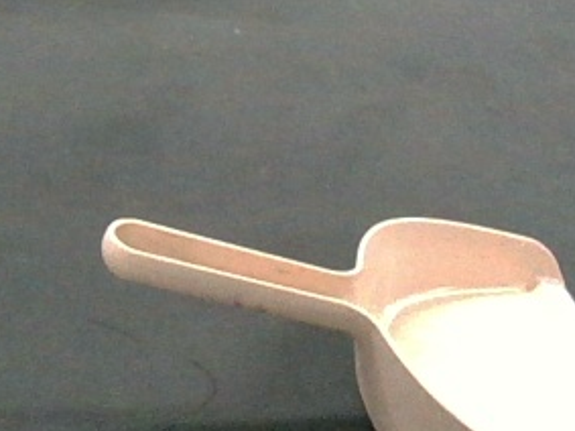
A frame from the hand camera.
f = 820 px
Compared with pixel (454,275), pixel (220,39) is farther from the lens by 21.8 inches.
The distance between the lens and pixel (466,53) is 42.1 inches.
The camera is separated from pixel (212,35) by 43.4 inches.
